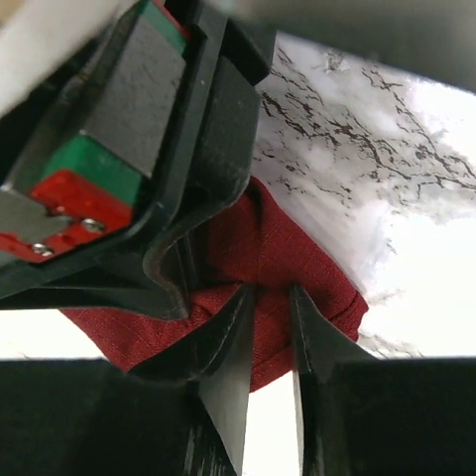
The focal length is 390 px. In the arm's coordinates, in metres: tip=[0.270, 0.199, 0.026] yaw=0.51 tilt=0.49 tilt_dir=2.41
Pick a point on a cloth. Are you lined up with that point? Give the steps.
Cloth: at (255, 245)
Going straight down, the gripper lands at: (271, 291)
Gap right in the picture ≈ -0.005 m
Gap up in the picture ≈ 0.019 m
Picture right, in the arm's axes = (cos(yaw), sin(yaw)) = (cos(0.51), sin(0.51)) = (0.873, 0.488)
Picture up, in the arm's axes = (-sin(yaw), cos(yaw)) = (-0.488, 0.873)
Move = gap right · picture right + gap up · picture up = -0.005 · (0.873, 0.488) + 0.019 · (-0.488, 0.873) = (-0.014, 0.014) m
Goal = tip + move = (0.270, 0.199) + (-0.014, 0.014) = (0.256, 0.213) m
Length of the move = √((-0.014)² + 0.014²) = 0.01980 m
Lined up (within 0.02 m)? 0.01980 < 0.02, so yes
